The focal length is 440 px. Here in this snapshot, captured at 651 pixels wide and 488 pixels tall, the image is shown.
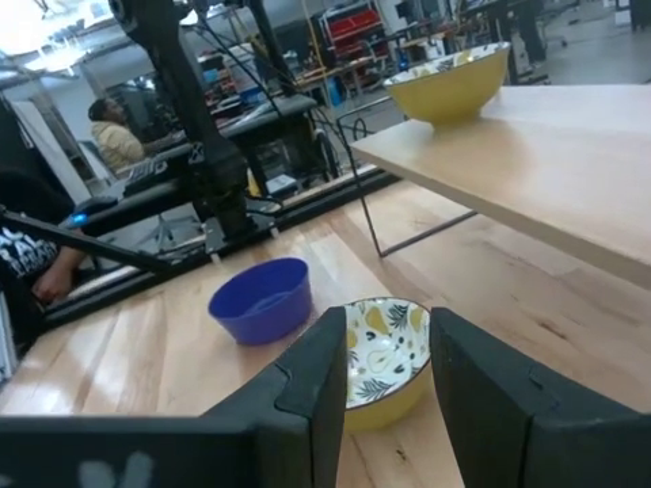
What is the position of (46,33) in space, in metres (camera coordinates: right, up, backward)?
(-2.268, 1.719, -3.683)

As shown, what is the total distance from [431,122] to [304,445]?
1.290ft

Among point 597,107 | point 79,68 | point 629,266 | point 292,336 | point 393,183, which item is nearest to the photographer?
point 629,266

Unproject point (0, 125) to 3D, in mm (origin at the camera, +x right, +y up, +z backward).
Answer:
(-2398, 877, -3353)

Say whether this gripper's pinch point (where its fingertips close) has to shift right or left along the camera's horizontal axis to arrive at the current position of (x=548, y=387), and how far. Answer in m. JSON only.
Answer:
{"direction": "right", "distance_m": 0.018}

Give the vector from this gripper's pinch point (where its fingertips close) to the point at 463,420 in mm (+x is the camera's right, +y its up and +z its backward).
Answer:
(10, -15, 26)

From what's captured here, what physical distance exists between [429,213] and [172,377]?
15.26 inches

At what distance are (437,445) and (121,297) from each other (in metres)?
0.61

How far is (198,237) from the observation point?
2.790 feet

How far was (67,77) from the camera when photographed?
377.9 centimetres

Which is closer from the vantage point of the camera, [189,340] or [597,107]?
[597,107]

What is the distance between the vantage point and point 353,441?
314 millimetres

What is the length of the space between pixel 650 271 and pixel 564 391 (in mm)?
117

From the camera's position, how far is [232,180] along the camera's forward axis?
0.72 meters

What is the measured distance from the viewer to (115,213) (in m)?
1.20

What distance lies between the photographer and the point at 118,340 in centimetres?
60.7

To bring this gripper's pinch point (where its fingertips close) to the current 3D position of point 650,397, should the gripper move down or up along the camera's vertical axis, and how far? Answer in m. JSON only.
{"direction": "down", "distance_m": 0.076}

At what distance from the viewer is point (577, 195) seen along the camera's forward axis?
0.689ft

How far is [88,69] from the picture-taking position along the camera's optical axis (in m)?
3.79

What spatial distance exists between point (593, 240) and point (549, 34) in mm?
4948

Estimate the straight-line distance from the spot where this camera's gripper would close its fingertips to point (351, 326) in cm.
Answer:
26.8

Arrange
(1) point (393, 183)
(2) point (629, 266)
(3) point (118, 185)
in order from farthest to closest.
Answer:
1. (3) point (118, 185)
2. (1) point (393, 183)
3. (2) point (629, 266)

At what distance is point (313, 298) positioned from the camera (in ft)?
1.71

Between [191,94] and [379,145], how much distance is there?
0.35 m

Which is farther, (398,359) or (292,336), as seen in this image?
(292,336)

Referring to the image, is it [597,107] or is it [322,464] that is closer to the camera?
[322,464]

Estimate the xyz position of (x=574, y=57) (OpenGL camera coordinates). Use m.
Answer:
(2.340, 1.752, -4.012)
